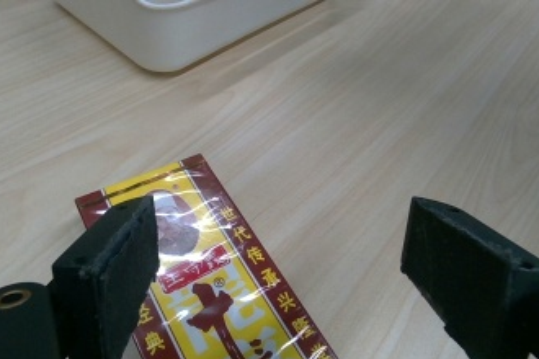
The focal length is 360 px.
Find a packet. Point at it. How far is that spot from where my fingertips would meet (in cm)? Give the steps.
Where the fingertips would meet: pixel (280, 219), depth ≈ 11.4 cm
Packet: pixel (231, 286), depth ≈ 13.4 cm
Forward = object depth − fingertip depth = 13.4 − 11.4 = 2.0 cm
Right of the fingertips ≈ -1.7 cm
Down from the fingertips ≈ 2.7 cm
Distance = √(forward² + right² + down²) = √(2.0² + (-1.7)² + 2.7²) = 3.8 cm
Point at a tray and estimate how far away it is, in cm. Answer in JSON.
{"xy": [173, 33], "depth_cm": 20.5}
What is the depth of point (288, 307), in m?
0.13
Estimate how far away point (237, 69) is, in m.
0.25
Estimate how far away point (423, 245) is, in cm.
8.9
